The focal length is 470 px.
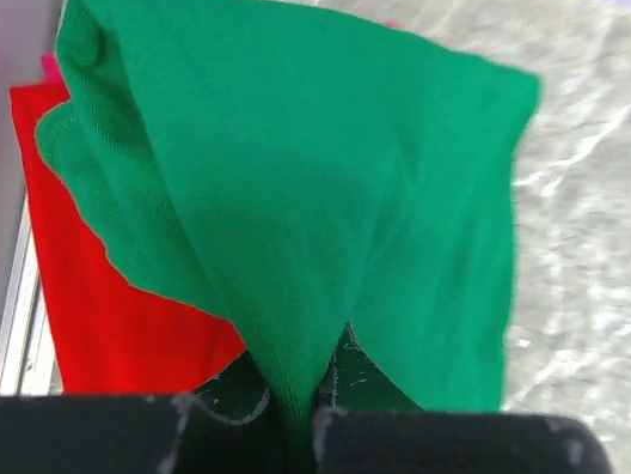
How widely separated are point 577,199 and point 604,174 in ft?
0.100

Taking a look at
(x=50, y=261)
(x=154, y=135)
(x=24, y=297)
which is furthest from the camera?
(x=24, y=297)

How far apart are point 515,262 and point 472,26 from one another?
0.175 meters

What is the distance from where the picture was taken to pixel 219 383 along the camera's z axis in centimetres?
8.5

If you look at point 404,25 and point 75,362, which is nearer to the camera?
point 75,362

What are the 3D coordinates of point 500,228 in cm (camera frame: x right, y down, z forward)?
(13.1, -0.6, 32.5)

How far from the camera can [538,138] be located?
0.348m

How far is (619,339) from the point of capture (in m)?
0.355

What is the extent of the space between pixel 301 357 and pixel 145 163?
100mm

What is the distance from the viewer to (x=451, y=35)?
1.114ft

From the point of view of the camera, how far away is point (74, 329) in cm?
22.5

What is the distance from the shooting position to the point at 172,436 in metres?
0.034

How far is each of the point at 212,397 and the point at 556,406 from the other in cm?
35.5

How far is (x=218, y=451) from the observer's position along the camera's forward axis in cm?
4.5

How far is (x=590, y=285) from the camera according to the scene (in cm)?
35.2

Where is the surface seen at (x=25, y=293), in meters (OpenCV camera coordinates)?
(-0.186, 0.037, 0.306)

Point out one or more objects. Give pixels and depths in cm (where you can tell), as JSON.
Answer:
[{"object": "green cloth", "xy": [314, 210]}, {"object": "red shirt", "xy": [99, 293], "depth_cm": 23.0}]

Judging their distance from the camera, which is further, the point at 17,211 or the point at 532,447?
the point at 17,211
